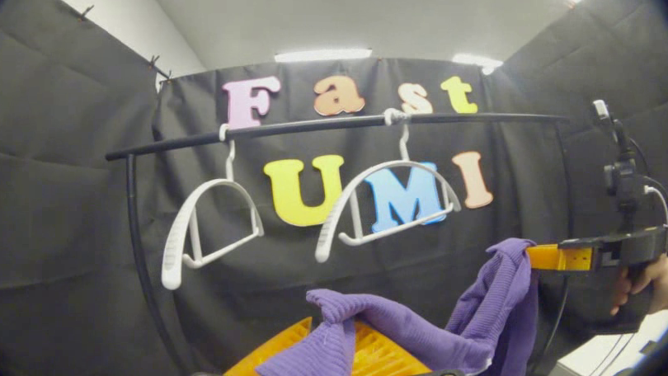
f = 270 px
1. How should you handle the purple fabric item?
Grip it firmly and lift it gently.
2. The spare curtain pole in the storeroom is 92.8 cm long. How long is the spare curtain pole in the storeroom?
The spare curtain pole is 92.8 cm long.
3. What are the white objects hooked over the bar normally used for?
They are hangers, normally used for hanging up clothes.
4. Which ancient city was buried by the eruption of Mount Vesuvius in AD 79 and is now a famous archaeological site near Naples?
Pompeii was buried by the eruption of Mount Vesuvius in AD 79.
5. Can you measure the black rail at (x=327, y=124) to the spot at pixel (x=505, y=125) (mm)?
1024
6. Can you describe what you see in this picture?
Two white hangers hang on a black rail in front of a dark backdrop with colourful letters, while yellow-orange grippers hold a purple piece of fabric below.
